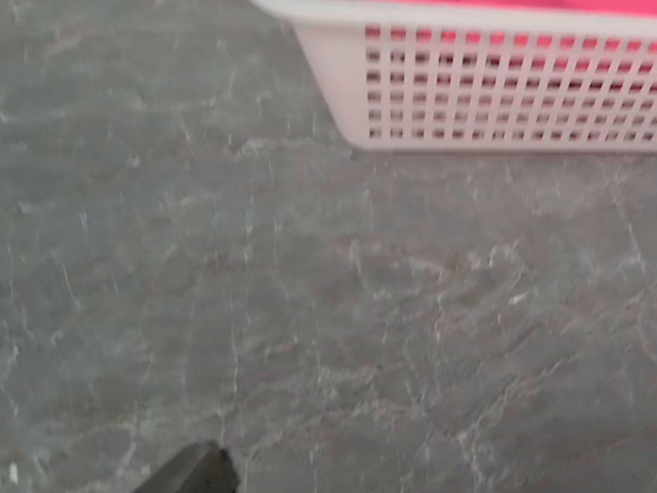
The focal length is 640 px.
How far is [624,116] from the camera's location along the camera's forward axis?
1.006ft

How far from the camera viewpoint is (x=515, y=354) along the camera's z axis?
278mm

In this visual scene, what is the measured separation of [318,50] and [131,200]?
121 mm

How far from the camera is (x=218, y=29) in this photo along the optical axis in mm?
461

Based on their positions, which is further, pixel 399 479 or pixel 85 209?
pixel 85 209

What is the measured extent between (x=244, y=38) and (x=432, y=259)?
0.220 meters

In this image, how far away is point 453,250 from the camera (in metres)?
0.318

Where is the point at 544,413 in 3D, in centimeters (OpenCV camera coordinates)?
(8.8, 6.5, 26.0)

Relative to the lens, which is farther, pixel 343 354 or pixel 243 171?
pixel 243 171

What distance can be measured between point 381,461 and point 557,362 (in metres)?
0.082

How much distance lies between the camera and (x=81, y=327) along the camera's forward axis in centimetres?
31.1

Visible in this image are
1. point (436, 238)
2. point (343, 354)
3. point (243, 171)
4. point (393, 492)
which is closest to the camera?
point (393, 492)

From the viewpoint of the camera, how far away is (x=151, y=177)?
1.206ft

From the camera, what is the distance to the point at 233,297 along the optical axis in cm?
31.4

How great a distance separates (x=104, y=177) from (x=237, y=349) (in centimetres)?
12.7

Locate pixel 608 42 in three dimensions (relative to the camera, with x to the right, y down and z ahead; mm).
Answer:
(124, -85, 262)

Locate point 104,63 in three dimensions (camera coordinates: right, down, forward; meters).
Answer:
(-0.128, -0.106, 0.437)

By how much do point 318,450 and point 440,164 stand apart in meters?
0.157

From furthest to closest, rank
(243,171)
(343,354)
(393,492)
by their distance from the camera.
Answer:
(243,171) → (343,354) → (393,492)

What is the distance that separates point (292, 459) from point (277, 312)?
2.50 inches

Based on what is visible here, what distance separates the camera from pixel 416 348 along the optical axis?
0.938 feet

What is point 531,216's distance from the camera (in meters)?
0.326

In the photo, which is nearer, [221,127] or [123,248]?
[123,248]
